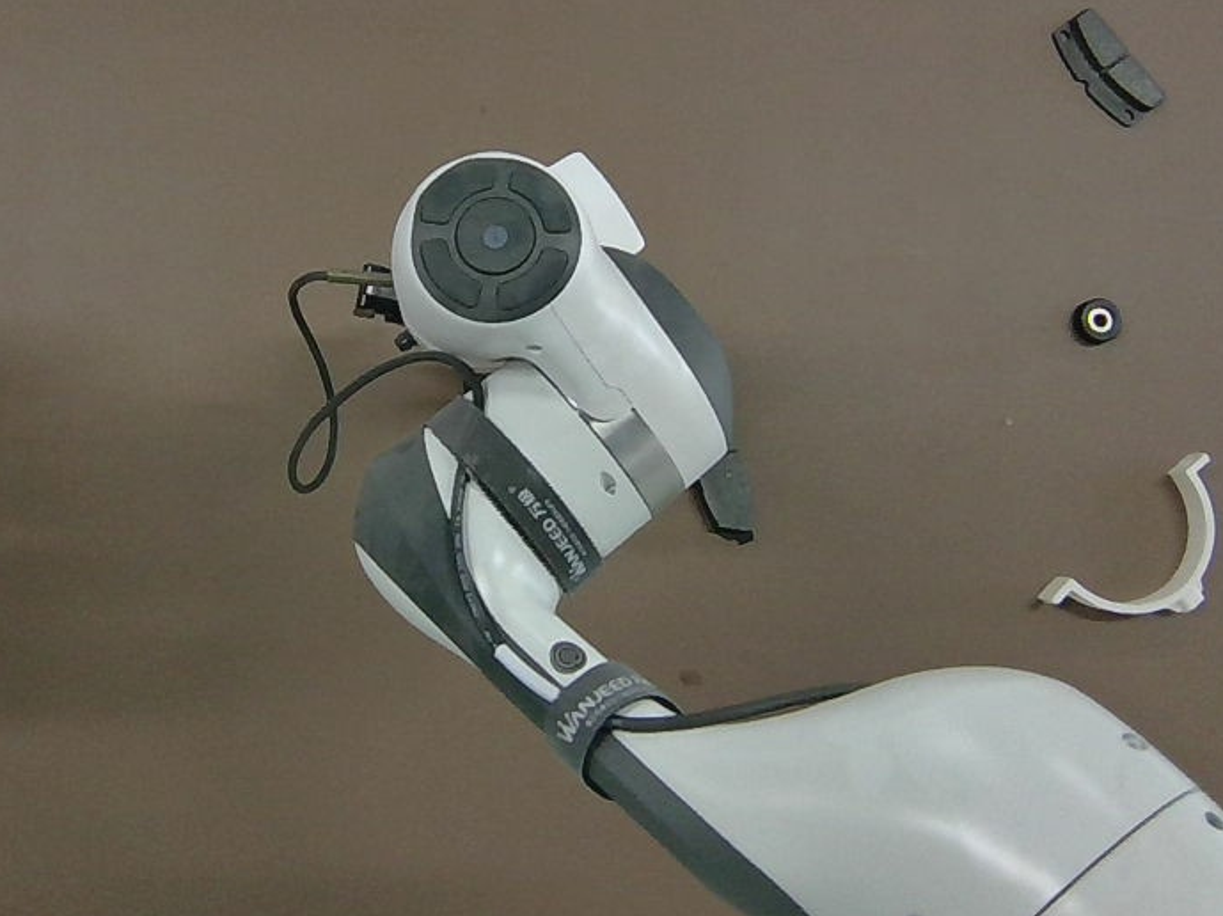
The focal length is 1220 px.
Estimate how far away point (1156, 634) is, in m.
0.85
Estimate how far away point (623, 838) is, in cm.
83.3
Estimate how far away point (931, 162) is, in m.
0.90
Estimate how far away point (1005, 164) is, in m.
0.90
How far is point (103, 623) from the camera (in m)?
0.85
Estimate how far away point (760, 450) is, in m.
0.88
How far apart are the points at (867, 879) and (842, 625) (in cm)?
48.1
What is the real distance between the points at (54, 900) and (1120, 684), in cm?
75.0
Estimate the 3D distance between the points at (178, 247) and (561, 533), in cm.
47.5
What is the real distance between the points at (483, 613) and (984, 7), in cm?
67.5
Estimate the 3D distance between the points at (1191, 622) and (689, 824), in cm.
60.3
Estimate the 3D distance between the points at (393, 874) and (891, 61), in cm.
68.5
